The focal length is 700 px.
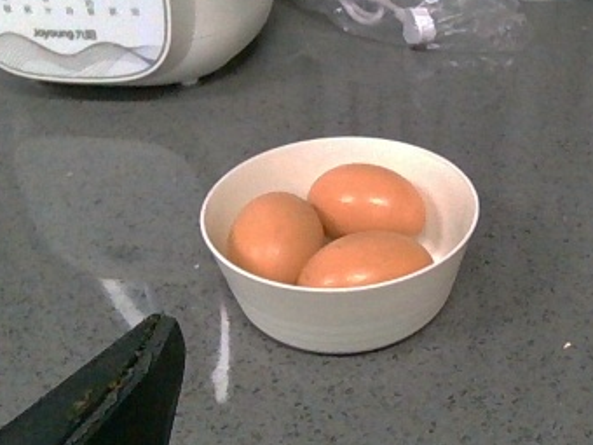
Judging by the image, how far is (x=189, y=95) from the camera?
531 mm

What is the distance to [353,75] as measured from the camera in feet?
1.776

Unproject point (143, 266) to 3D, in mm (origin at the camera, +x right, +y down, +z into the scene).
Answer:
(-74, 21, 357)

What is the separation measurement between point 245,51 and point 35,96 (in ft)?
0.555

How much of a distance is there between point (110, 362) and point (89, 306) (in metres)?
0.255

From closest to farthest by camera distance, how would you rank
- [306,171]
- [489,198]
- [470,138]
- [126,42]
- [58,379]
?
[58,379], [306,171], [489,198], [470,138], [126,42]

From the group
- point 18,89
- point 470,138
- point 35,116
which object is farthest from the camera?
point 18,89

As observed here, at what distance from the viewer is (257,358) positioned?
0.972 ft

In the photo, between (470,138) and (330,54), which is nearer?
(470,138)

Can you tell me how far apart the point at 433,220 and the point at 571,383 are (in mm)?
97

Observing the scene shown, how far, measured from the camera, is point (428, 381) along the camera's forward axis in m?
0.276

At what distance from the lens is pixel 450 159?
421 mm

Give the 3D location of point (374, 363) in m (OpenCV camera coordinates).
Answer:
(0.032, 0.058, 0.286)

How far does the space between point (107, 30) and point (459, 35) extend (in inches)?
11.06

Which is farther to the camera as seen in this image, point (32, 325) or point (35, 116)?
point (35, 116)

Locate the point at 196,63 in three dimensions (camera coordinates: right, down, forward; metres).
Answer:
(-0.072, -0.115, 0.511)

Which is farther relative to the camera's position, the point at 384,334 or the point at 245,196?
the point at 245,196

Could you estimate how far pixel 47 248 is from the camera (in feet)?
1.236

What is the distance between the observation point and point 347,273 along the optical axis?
0.883 ft

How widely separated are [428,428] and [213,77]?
374 millimetres

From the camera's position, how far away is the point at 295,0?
69.0 centimetres

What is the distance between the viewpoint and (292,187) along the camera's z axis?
0.343 meters

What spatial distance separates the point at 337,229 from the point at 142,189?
0.148m
